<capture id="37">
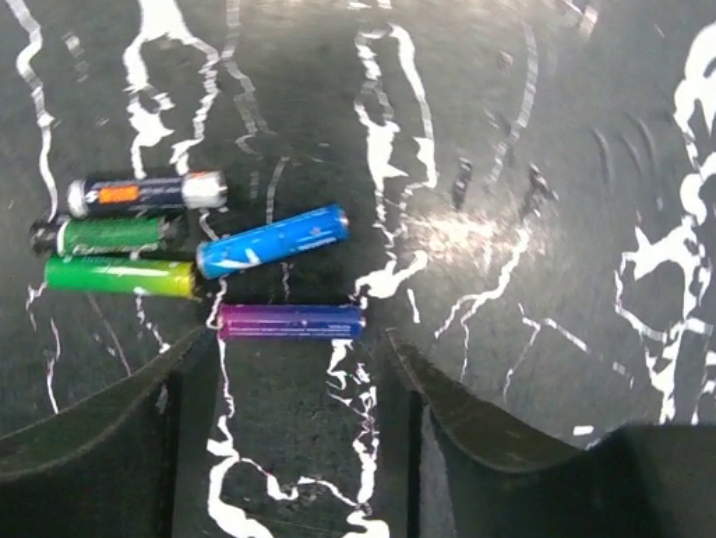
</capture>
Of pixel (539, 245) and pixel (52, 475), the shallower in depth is pixel (52, 475).
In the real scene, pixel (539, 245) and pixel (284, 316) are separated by 7.9 cm, point to point.
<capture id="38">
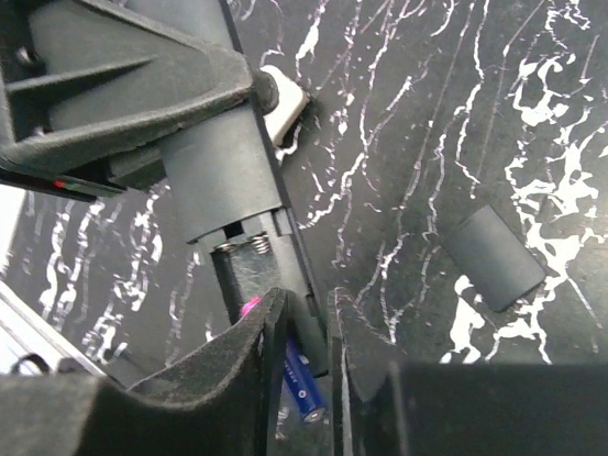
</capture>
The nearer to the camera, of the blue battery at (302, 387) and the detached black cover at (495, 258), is the blue battery.
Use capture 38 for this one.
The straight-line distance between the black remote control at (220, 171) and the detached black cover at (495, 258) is 18.5 cm.
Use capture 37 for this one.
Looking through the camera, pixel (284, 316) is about 17.9 cm away.
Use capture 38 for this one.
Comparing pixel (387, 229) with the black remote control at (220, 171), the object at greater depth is pixel (387, 229).
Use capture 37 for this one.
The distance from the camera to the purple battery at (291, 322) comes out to 17.9 cm.
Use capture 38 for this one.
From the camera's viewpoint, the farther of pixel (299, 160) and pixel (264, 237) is pixel (299, 160).
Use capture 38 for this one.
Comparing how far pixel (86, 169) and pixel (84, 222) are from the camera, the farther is pixel (84, 222).
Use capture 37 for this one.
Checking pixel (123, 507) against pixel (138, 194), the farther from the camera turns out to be pixel (138, 194).
